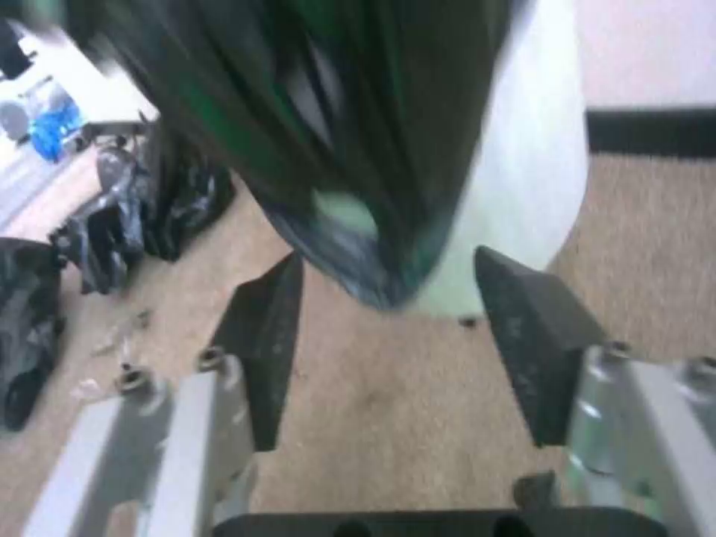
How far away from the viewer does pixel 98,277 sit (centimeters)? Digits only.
76.6

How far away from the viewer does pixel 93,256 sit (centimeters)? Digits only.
76.4

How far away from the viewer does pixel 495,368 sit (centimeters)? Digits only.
41.6

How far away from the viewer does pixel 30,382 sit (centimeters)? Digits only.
73.8

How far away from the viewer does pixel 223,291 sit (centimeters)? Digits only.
68.9

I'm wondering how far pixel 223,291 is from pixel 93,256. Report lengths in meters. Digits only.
0.320

